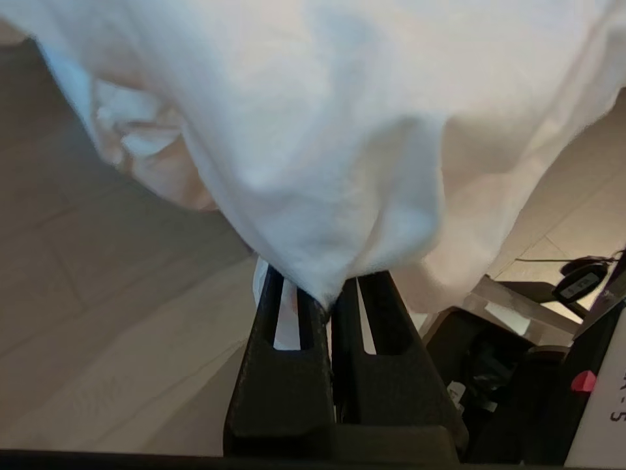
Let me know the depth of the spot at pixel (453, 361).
roughly 0.583 m
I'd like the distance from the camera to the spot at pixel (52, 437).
roughly 0.589 m
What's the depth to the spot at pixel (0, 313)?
roughly 0.648 m
